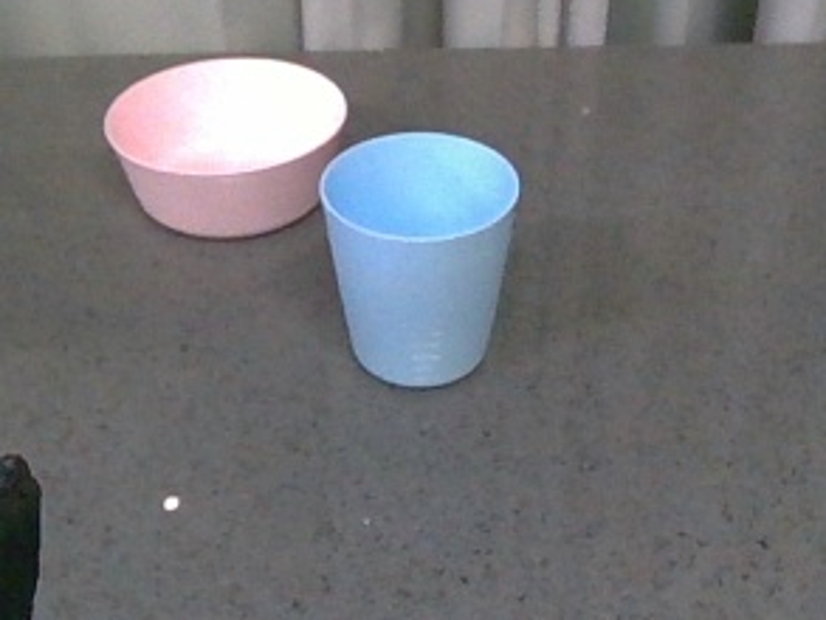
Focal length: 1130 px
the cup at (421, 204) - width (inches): 2.6
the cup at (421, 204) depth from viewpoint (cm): 47.3
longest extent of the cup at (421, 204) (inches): 4.0
